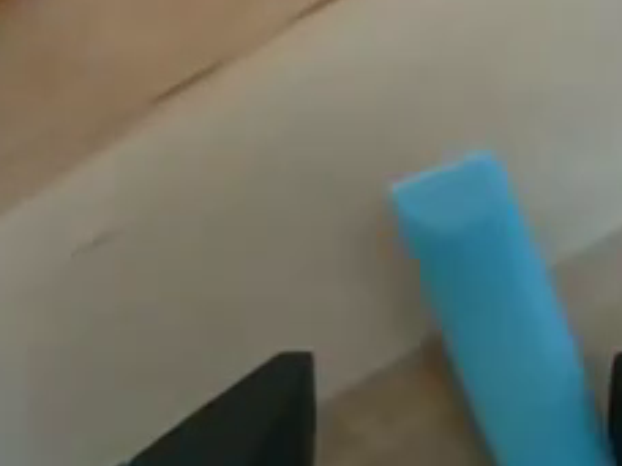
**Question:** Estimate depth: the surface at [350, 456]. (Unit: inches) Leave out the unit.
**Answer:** 4.6

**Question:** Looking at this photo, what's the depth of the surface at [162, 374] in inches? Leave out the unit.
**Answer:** 4.7

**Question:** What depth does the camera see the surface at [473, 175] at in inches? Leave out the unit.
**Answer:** 4.4

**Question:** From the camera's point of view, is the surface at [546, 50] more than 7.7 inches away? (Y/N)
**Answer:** N

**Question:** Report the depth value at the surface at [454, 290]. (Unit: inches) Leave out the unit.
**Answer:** 4.3

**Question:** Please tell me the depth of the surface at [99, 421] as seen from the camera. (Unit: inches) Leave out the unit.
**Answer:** 4.7

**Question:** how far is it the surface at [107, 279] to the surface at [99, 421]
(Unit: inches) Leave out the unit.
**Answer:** 0.7

